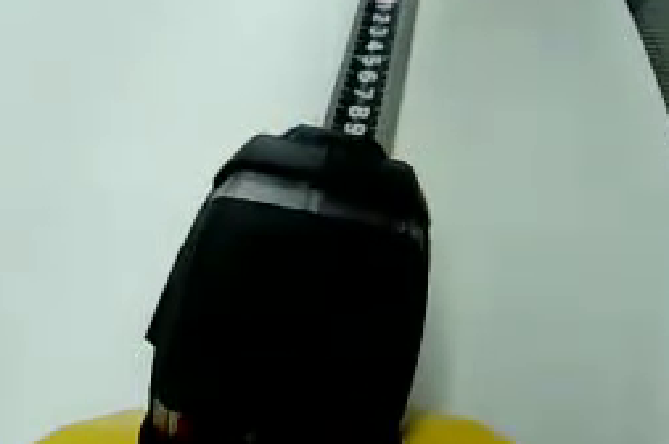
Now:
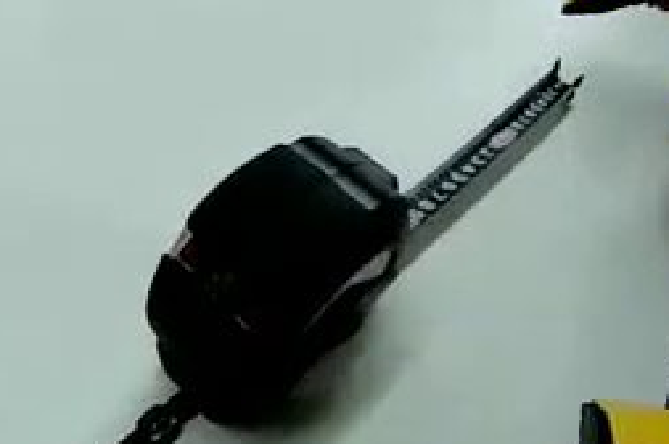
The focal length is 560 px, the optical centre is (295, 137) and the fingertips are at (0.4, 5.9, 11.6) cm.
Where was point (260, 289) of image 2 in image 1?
[319, 414]
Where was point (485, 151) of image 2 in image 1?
[379, 18]
